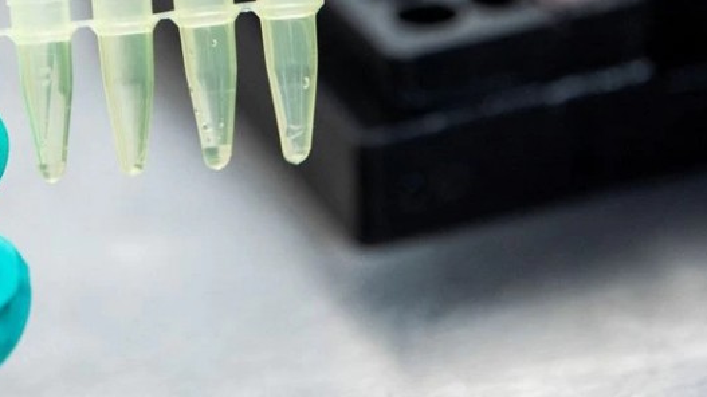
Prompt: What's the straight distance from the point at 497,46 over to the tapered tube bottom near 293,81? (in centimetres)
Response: Best guess: 6.3 cm.

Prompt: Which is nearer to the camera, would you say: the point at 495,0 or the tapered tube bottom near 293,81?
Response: The tapered tube bottom near 293,81 is closer.

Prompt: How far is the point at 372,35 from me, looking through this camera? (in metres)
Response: Approximately 0.308 m.

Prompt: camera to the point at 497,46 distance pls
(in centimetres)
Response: Roughly 30.8 cm.

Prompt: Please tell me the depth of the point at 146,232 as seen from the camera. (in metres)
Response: 0.320 m or so.

